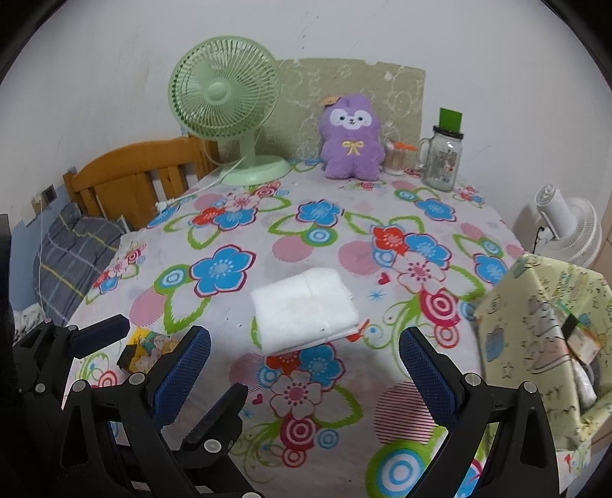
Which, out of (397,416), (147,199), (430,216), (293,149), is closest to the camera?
(397,416)

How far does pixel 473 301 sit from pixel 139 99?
97.2cm

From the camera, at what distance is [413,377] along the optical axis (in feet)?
0.301

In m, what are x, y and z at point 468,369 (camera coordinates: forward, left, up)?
(0.162, -0.152, -0.099)

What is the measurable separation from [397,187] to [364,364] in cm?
38.6

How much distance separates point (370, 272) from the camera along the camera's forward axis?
0.869 feet

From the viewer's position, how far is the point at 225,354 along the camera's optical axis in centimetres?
19.3

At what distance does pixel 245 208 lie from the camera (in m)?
0.397

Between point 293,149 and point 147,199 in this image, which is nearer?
point 293,149

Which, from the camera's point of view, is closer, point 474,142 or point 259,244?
point 259,244

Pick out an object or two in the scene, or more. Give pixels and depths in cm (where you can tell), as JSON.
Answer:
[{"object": "worktop", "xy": [344, 245], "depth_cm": 30.4}, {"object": "folded white towel", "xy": [306, 308], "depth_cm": 20.3}, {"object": "green table fan", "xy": [230, 107], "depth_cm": 33.5}, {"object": "purple plush toy", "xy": [353, 140], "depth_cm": 43.4}, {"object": "glass mug jar", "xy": [442, 157]}, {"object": "white fan", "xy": [566, 226]}]

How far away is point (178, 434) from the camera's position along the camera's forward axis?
13.2 cm

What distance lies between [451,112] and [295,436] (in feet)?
1.863

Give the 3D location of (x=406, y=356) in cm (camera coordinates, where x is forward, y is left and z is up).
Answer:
(10.4, -5.1, -4.7)

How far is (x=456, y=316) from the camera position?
0.685ft

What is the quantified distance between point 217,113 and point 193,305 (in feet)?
1.085

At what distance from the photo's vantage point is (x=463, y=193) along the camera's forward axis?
44.6 centimetres

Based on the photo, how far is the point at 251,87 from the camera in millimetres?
317
